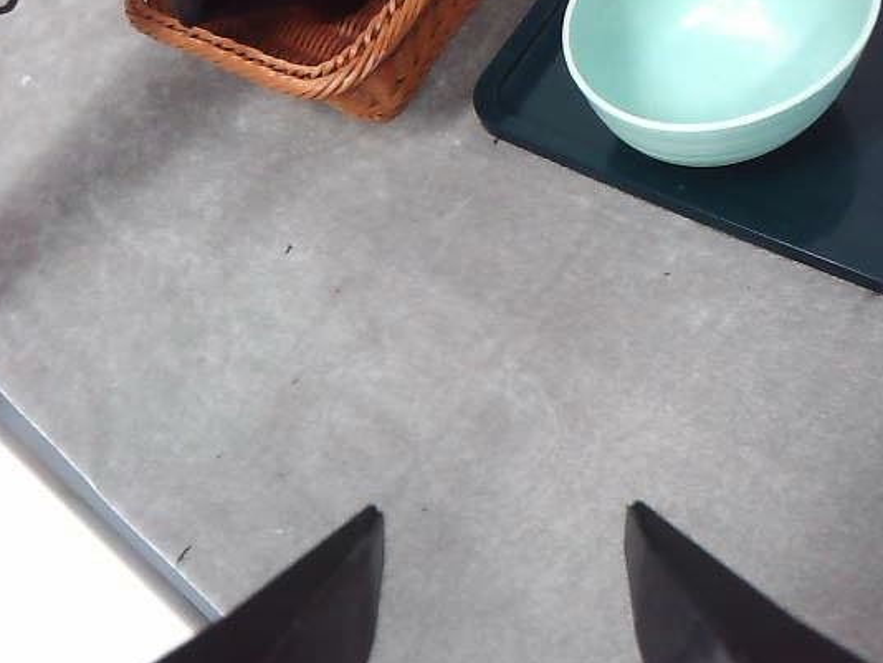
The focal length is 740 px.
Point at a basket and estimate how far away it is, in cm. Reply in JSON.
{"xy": [364, 62], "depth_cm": 34.2}
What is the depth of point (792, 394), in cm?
28.5
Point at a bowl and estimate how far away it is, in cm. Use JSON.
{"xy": [706, 58], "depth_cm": 34.8}
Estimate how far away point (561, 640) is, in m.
0.28
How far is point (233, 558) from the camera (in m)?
0.33
